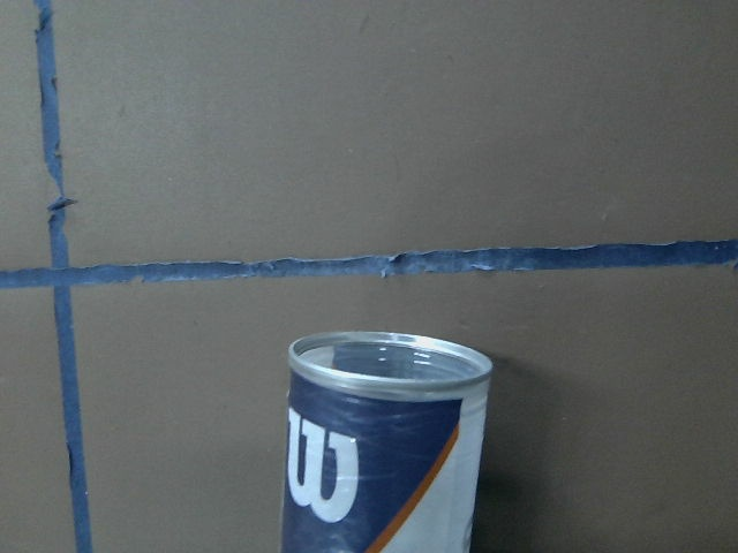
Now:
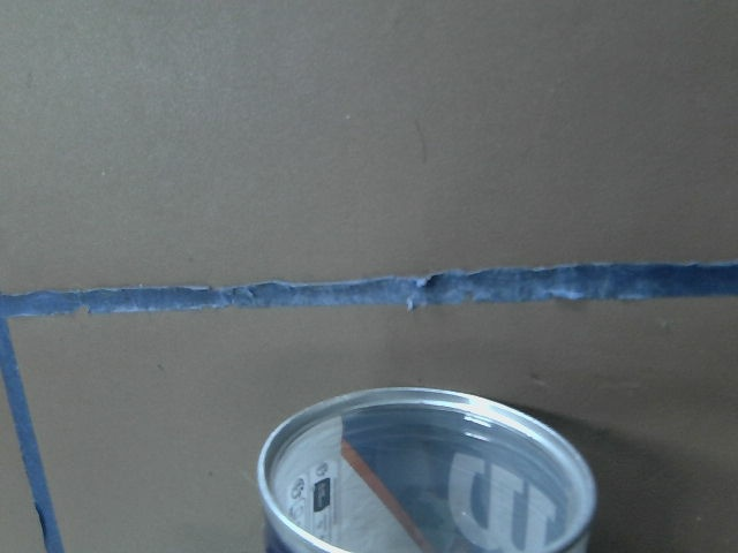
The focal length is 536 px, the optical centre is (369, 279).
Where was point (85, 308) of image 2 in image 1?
[140, 278]
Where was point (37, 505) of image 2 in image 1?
[69, 445]
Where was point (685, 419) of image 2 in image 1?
[556, 350]
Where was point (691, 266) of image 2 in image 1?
[556, 250]
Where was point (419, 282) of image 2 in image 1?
[390, 259]
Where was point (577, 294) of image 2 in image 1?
[489, 267]
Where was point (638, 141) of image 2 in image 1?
[525, 174]
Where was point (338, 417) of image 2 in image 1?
[331, 346]
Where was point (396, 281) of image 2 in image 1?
[374, 258]
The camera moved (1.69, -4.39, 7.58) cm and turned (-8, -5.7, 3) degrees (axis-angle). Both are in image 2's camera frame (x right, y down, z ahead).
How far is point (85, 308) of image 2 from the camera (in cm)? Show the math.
In image 1: (140, 278)
Lens distortion: small
With the camera's turn undone = (140, 278) rotated by (8, 5.7, -3) degrees = (197, 214)
Parallax in x = 197 - 85 = 112 px
Pixels from centre = 197 - 369 = -172 px
Depth = (focal length * move right - pixels from centre * move ahead) / parallax = (536 * 1.69 - (-172) * 7.58) / 112 = (905.84 - (-1303.76)) / 112 = 2209.6 / 112 = 19.7 cm
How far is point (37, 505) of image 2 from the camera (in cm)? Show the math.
In image 1: (69, 445)
Lens distortion: small
With the camera's turn undone = (69, 445) rotated by (8, 5.7, -3) degrees = (150, 373)
Parallax in y = 373 - 505 = -132 px
Pixels from centre = 373 - 279 = 94 px
Depth = (focal length * move down - pixels from centre * move ahead) / parallax = (536 * (-4.39) - 94 * 7.58) / (-132) = (-2353.04 - 712.52) / (-132) = -3065.56 / (-132) = 23.2 cm
